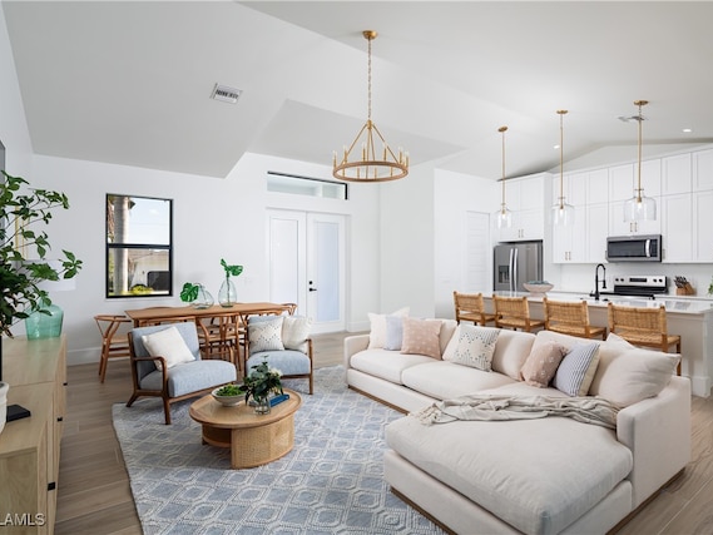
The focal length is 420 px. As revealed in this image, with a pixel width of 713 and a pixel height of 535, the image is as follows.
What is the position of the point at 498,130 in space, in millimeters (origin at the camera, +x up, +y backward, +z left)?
(2030, -6184, -2106)

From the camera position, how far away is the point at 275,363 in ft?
13.6

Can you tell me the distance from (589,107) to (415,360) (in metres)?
3.55

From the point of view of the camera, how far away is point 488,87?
4.42 meters

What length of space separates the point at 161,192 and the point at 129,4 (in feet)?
9.99

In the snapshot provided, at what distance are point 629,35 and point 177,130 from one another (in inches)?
181

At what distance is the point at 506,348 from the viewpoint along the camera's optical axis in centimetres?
353

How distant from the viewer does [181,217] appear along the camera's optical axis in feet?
20.1

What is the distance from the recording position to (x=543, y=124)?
19.3 ft

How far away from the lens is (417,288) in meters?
7.31

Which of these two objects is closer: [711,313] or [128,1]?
[128,1]

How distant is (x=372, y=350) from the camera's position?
4428 millimetres

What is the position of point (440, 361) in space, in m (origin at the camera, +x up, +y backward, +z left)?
(-0.89, -3.94, -0.79)

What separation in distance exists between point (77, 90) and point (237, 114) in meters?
1.55

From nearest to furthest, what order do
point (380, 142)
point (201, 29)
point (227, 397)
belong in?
point (227, 397)
point (201, 29)
point (380, 142)

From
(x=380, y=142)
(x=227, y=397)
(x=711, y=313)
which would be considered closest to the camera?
(x=227, y=397)

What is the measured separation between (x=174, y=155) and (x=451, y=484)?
523cm

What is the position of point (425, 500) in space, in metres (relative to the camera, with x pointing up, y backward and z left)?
(-1.21, -2.17, -0.36)

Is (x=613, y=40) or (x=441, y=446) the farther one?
(x=613, y=40)

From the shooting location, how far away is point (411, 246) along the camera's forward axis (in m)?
7.48

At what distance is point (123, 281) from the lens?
18.9ft

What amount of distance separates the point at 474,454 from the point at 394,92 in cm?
427

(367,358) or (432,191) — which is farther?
(432,191)
